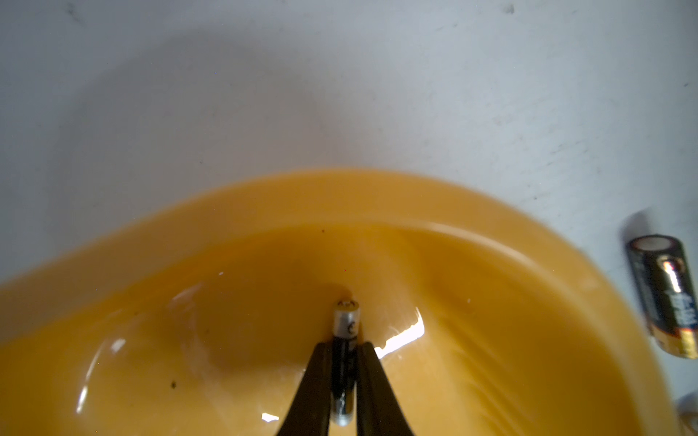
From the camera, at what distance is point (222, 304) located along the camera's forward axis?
0.299 feet

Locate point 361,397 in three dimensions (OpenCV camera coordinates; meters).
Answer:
(0.005, 0.052, 0.074)

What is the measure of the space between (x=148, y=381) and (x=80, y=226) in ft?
0.191

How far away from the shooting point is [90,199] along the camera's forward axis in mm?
84

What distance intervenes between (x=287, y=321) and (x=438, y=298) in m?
0.060

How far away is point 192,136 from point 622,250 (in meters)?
0.173

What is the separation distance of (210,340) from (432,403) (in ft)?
0.305

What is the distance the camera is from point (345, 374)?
0.289ft

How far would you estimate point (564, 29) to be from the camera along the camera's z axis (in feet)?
0.290

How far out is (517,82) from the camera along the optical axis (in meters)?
0.090

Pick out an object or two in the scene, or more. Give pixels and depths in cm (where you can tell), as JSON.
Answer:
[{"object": "single slim black-and-silver battery", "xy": [344, 362], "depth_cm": 8.8}, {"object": "storage box", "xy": [339, 196]}]

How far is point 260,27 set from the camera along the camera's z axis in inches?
3.20

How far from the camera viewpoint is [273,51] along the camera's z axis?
0.082 meters

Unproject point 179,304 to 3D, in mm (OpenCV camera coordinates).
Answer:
(-61, 31, 90)

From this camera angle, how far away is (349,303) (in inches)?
3.66
